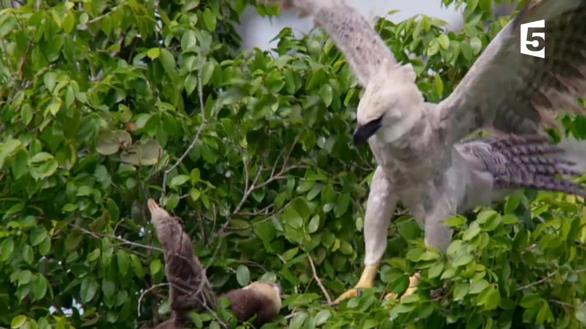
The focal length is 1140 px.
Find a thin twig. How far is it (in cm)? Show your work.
Location: (114, 237)
Edge pixels: (67, 223), (163, 251)
Size in the image = √((163 - 67)² + (251 - 223)²) = 100 px
Physical size ≈ 16.2 cm
Distance = focal length × physical size / size in the image = 1140 × 16.2 / 100 = 184.7 cm
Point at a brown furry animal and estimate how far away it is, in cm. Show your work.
Location: (198, 283)
Edge pixels: (147, 202), (265, 323)
Size in the image = √((265 - 147)² + (323 - 202)²) = 169 px
Physical size ≈ 26.0 cm
Distance = focal length × physical size / size in the image = 1140 × 26.0 / 169 = 175.4 cm
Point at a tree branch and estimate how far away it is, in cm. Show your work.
Location: (319, 279)
Edge pixels: (307, 253), (330, 304)
Size in the image = √((330 - 307)² + (304 - 253)²) = 56 px
Physical size ≈ 9.2 cm
Distance = focal length × physical size / size in the image = 1140 × 9.2 / 56 = 187.3 cm
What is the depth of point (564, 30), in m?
1.86
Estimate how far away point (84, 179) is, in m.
1.87
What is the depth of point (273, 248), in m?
1.93
